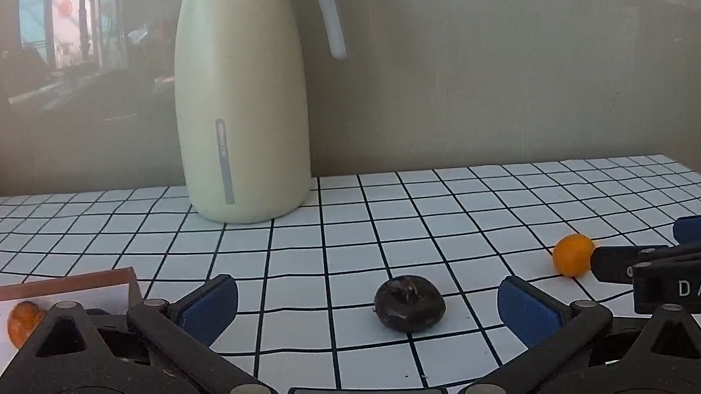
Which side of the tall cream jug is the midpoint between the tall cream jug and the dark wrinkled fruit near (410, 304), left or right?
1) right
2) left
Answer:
1)
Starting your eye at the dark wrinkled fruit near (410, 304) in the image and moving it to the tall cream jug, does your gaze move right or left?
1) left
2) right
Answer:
1)
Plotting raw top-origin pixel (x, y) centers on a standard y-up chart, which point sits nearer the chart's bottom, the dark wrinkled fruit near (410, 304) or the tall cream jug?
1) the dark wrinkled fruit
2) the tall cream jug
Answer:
2)
